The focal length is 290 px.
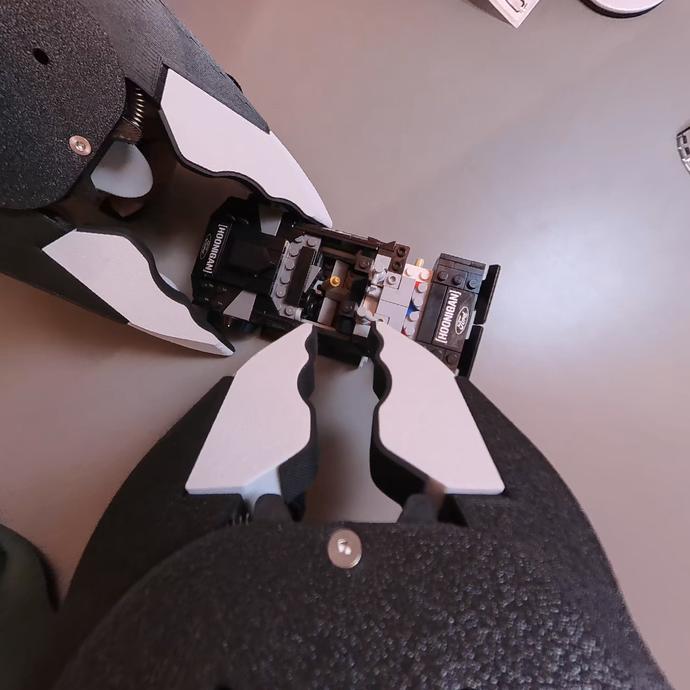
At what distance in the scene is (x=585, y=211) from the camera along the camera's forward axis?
0.576ft

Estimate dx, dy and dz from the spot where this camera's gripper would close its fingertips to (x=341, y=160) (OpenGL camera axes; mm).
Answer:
(-2, 112, -44)

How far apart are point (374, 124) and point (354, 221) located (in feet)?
0.215

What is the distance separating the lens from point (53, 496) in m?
0.188

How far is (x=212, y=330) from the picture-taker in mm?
162

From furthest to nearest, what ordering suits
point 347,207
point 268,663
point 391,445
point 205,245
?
point 347,207 > point 205,245 > point 391,445 > point 268,663

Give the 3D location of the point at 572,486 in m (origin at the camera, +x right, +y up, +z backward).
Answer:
(0.131, -0.082, -0.167)

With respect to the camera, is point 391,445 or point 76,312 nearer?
point 391,445

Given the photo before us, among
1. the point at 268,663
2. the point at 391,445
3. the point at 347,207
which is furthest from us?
the point at 347,207

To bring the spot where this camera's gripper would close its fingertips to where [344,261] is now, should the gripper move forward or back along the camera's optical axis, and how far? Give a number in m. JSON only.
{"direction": "forward", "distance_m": 0.020}

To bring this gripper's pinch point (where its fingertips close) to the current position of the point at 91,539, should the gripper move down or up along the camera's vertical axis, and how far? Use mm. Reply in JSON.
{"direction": "down", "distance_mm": 45}

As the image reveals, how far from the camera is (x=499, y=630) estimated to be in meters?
0.041

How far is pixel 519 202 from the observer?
7.03 inches

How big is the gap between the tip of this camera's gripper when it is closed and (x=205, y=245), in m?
0.092

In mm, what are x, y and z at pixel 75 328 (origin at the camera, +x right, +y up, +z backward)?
(-180, 11, -194)

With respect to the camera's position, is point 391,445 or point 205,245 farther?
point 205,245

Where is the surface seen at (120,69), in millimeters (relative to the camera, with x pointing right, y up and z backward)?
(-77, 94, -99)

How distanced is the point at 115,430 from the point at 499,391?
0.243 metres

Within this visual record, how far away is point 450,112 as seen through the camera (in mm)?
185

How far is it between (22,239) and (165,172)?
0.263 feet

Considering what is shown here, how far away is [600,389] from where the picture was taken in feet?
0.554

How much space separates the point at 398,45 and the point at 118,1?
0.167m

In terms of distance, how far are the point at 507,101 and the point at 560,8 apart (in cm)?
6.9

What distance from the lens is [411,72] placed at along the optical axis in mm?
188

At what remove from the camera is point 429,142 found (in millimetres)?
185

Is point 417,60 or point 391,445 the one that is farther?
point 417,60

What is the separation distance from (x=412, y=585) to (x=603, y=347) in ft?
0.631
